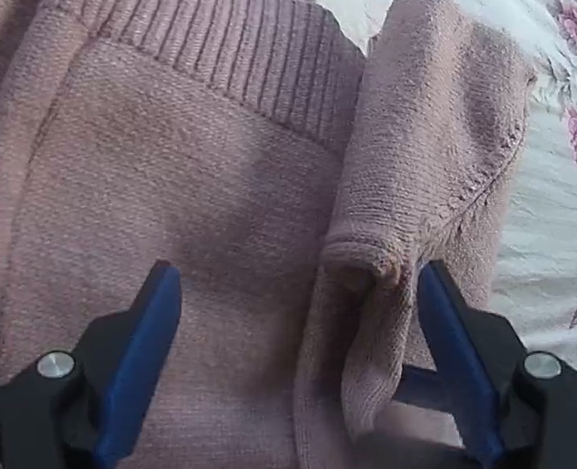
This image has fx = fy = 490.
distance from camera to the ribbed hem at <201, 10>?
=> 19.5 centimeters
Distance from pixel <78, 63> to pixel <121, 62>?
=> 1.8 centimeters
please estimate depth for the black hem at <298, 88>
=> I don't see any black hem in this image.
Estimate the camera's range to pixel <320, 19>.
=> 23.4 centimeters
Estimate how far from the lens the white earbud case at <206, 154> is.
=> I can't spot any white earbud case.
